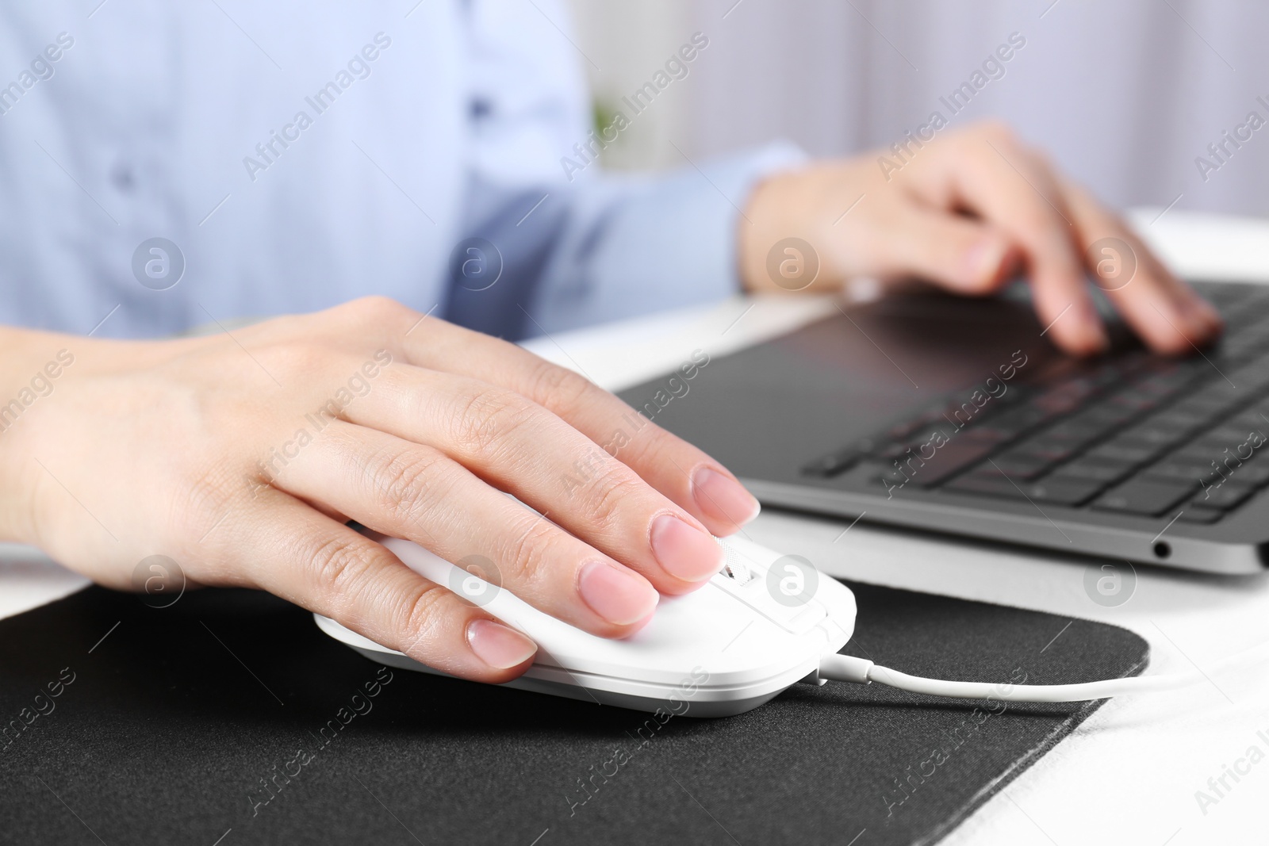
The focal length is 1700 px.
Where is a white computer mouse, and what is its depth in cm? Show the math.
Position in the image: (676, 645)
Edges: (327, 633), (852, 629)
Size in the image = sqrt((852 - 327)^2 + (633 - 629)^2) = 525 px
True size: about 9.8 cm
Distance = focal length * true size / size in the image = 1700 * 9.8 / 525 = 31.7 cm
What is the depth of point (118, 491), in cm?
36.3
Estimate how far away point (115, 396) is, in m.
0.375
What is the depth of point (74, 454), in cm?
37.2
